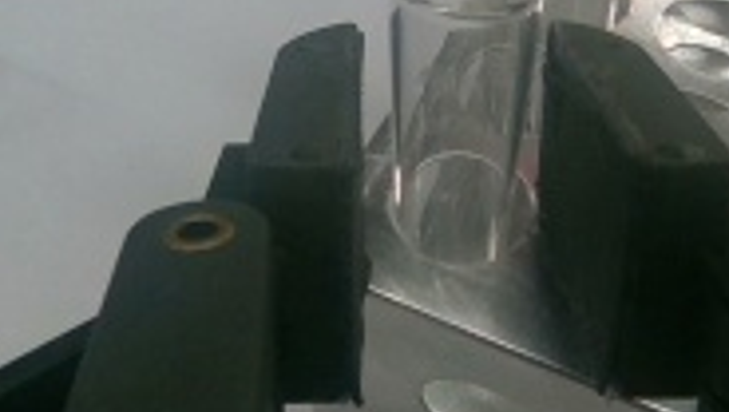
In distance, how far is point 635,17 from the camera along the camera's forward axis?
133 mm

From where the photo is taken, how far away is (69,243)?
7.76 inches

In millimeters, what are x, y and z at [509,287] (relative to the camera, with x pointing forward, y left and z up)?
(102, -17, -9)

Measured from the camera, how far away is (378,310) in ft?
0.35

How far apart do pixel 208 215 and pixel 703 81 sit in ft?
0.27

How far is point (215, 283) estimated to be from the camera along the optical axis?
0.217 ft

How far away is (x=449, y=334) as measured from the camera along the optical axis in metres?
0.10

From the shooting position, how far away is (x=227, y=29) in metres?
0.24

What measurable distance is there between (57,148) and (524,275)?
149 millimetres

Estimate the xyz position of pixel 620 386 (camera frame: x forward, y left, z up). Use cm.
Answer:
(8.6, -2.5, -1.7)

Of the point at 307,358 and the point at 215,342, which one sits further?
the point at 307,358

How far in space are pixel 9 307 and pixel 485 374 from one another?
0.12 meters

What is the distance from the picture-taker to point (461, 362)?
108 millimetres

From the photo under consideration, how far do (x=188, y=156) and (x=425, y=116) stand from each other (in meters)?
0.14

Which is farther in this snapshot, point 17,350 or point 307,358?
point 17,350

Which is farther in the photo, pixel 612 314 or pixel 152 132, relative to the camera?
pixel 152 132

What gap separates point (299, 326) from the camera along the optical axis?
8.0 cm
